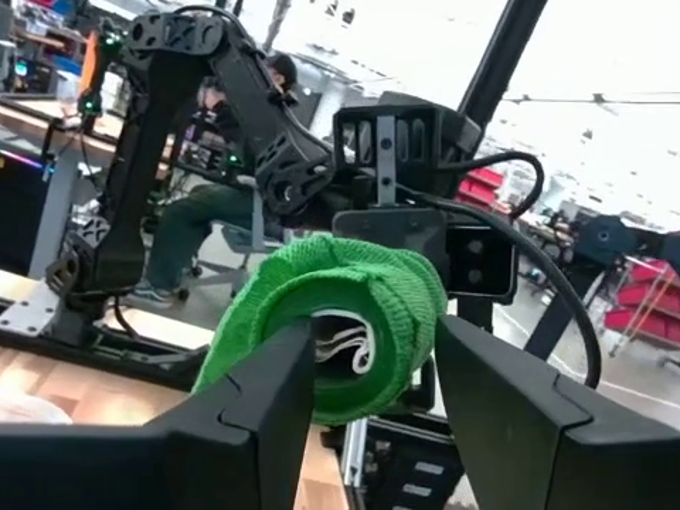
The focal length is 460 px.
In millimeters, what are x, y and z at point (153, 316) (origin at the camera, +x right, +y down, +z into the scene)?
(-295, 97, 714)

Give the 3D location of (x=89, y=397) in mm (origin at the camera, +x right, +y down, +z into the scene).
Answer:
(-290, 165, 518)

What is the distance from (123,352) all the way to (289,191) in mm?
396

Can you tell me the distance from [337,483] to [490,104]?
1.588 ft

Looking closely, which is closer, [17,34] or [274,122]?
[274,122]

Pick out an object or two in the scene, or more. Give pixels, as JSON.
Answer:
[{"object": "roll", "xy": [332, 337]}]

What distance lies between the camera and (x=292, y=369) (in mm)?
77

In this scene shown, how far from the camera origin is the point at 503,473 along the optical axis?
0.073 meters

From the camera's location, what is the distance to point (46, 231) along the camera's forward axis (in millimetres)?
1961

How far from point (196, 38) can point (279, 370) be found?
425 millimetres

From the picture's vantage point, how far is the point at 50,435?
0.112 feet

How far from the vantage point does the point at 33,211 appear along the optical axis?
1.982 m

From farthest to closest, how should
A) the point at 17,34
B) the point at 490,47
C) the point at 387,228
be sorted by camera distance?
1. the point at 17,34
2. the point at 490,47
3. the point at 387,228

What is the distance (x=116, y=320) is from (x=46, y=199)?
5.481 ft

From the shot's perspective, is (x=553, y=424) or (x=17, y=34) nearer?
(x=553, y=424)

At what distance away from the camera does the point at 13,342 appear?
0.533m

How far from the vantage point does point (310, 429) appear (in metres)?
0.629

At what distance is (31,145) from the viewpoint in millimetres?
1931
